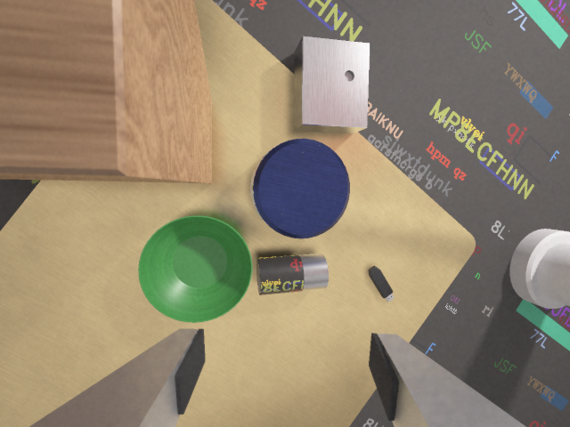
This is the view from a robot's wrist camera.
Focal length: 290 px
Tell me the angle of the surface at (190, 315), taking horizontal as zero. 60 degrees
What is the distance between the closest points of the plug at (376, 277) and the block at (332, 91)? 5.3 inches
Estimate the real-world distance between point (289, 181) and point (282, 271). 3.0 inches
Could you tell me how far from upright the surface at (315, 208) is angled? 90 degrees
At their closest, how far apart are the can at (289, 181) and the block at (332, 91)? 0.4 inches
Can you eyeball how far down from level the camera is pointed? 77 degrees
